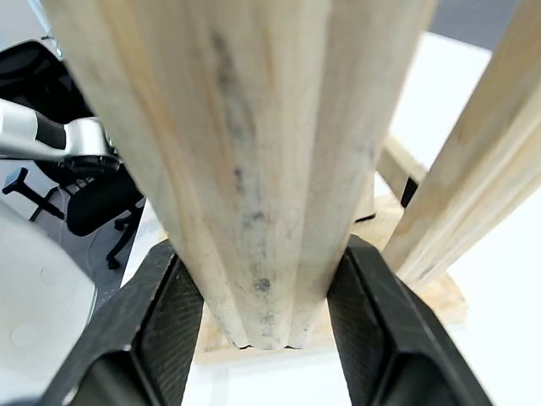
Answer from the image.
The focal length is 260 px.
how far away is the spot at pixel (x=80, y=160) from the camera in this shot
41.6 centimeters

